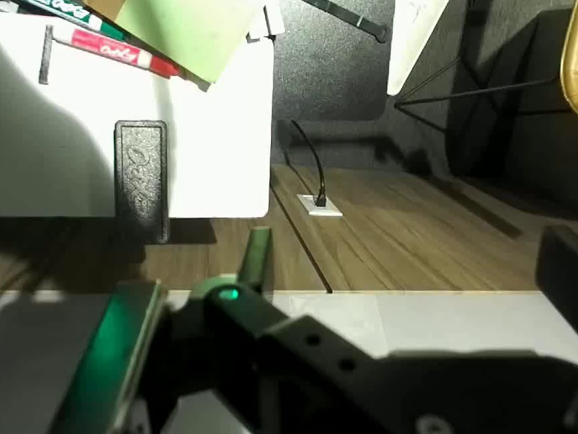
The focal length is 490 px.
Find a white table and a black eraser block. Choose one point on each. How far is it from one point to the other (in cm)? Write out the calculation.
White table: at (222, 155), depth ≈ 52.4 cm
Black eraser block: at (141, 177), depth ≈ 49.3 cm
Offset across the image ≈ 7.9 cm
Depth offset = 52.4 - 49.3 = 3.1 cm
Distance = √(offset across the image² + depth offset²) = √(7.9² + 3.1²) = 8.5 cm
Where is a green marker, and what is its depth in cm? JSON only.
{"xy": [54, 4], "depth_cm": 46.8}
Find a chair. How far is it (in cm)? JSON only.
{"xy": [574, 67], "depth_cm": 87.1}
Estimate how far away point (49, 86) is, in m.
0.485
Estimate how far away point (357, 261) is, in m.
0.880
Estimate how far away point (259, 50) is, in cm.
51.6
